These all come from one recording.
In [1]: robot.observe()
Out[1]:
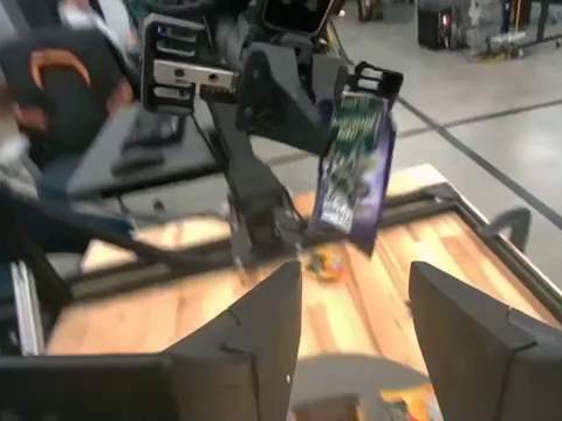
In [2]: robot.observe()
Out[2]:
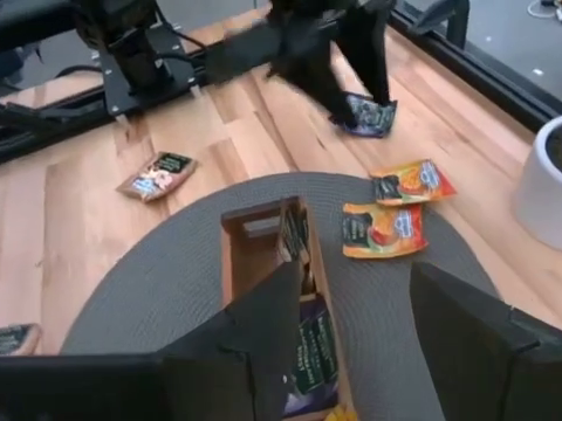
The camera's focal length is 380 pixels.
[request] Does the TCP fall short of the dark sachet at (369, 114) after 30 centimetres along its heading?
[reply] yes
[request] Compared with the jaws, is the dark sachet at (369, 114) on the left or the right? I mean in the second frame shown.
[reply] right
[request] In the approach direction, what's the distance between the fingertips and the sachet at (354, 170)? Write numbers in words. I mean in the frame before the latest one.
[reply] eight centimetres
